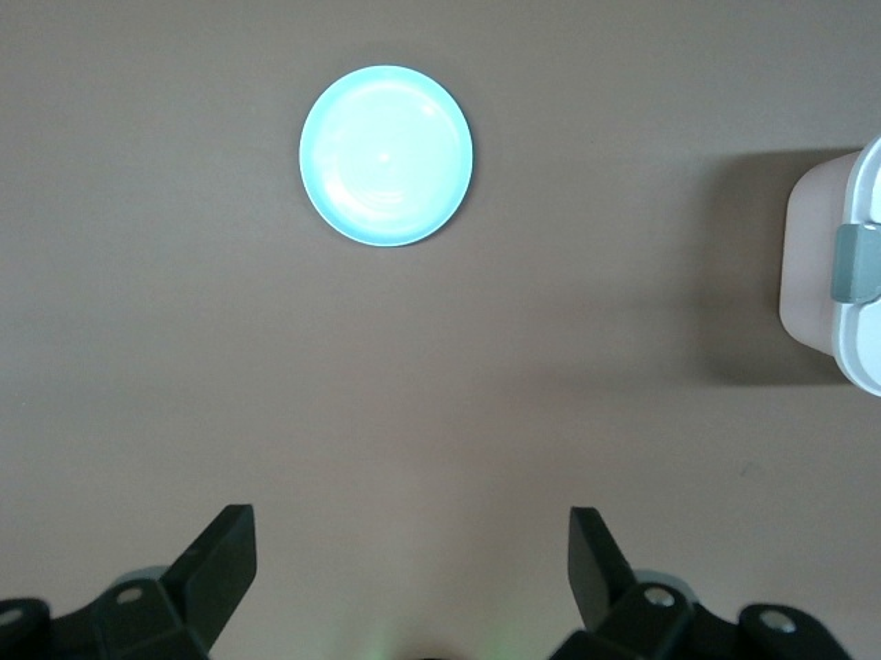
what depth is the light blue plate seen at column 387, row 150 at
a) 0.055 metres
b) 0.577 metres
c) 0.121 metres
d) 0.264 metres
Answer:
b) 0.577 metres
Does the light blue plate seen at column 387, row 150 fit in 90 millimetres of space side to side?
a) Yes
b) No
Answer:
b) No
